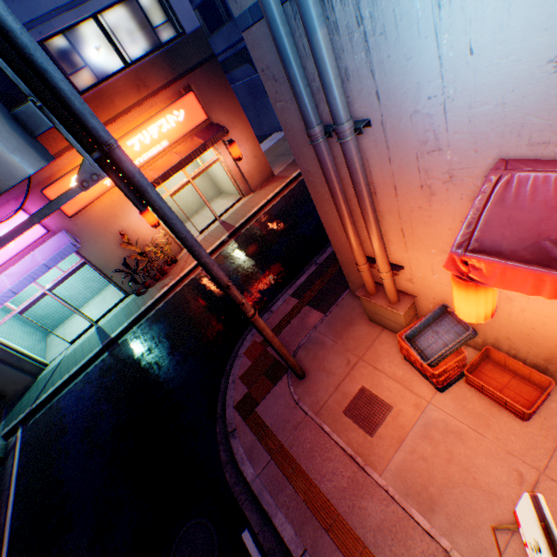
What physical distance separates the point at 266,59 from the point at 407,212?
2.85 metres

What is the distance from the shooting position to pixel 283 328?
7500mm

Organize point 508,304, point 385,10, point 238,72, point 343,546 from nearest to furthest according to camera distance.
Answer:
point 385,10 < point 508,304 < point 343,546 < point 238,72

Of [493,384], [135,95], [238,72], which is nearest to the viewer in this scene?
[493,384]

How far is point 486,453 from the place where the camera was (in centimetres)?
411

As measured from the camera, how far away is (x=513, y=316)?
3.92 meters

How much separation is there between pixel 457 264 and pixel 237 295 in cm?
301

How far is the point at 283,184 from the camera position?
1403cm

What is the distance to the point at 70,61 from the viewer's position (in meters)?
9.75

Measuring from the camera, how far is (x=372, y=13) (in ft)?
8.37

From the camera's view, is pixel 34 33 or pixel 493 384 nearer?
pixel 493 384

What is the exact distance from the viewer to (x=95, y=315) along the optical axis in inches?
523

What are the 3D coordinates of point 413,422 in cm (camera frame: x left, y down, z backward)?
(-232, 247, -477)

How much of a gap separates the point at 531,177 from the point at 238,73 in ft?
74.6

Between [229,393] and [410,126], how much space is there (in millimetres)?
6461

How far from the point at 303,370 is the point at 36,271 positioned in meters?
10.2

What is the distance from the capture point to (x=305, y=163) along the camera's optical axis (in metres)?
4.76

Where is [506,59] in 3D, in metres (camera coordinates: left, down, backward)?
(-1.76, -1.69, -2.15)

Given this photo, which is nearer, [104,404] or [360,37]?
[360,37]

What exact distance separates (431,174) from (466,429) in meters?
3.96

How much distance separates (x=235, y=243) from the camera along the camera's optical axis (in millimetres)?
12469

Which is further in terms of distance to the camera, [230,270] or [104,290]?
[104,290]

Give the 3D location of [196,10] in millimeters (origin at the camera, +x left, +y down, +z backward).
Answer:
(5348, -17459, -18109)
